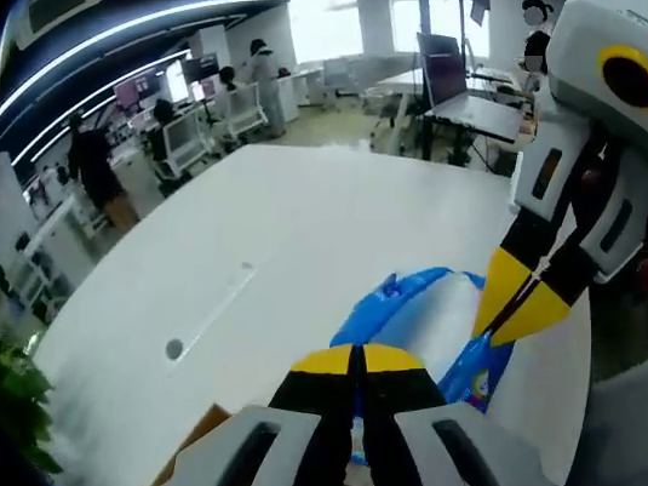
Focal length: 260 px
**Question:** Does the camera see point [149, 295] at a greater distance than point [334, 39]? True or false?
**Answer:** false

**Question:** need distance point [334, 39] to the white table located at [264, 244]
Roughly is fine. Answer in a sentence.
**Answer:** A string stretched from point [334, 39] to the white table located at [264, 244] would measure 507 centimeters.

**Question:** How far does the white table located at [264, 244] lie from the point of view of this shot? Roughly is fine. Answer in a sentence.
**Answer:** The picture puts the white table located at [264, 244] at a depth of 51 centimeters.

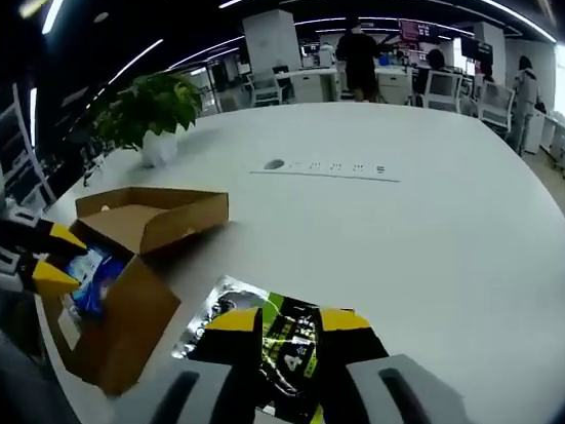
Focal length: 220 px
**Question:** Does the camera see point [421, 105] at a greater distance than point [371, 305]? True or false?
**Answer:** true

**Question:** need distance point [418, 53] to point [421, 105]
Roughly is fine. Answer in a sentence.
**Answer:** A string stretched from point [418, 53] to point [421, 105] would measure 111 centimeters.

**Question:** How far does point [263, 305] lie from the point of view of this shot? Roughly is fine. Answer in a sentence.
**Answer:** The picture puts point [263, 305] at a depth of 21 centimeters.

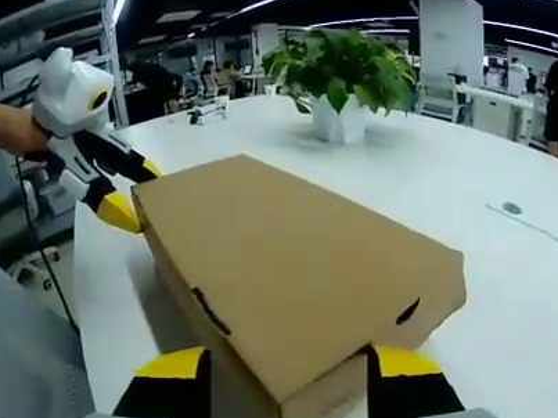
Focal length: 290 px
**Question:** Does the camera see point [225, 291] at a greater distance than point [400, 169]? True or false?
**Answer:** false

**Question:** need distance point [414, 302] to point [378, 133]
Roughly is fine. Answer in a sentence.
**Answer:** A string stretched from point [414, 302] to point [378, 133] would measure 74 centimeters.

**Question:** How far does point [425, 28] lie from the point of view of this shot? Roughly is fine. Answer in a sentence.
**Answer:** The picture puts point [425, 28] at a depth of 425 centimeters.

